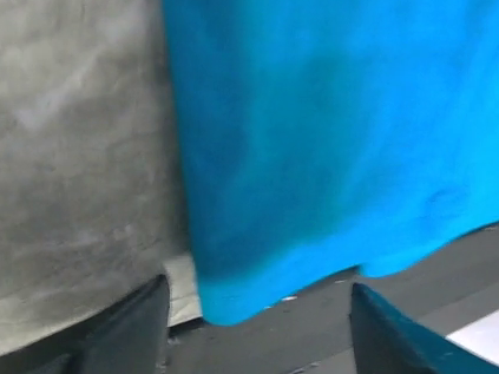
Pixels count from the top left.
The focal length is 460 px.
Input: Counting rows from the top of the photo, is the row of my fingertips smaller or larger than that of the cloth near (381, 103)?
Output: larger
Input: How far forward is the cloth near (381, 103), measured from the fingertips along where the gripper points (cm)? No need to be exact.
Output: 4cm
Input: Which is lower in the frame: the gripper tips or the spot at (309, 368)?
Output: the spot at (309, 368)
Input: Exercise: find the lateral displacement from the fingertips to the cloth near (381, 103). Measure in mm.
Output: right 37mm
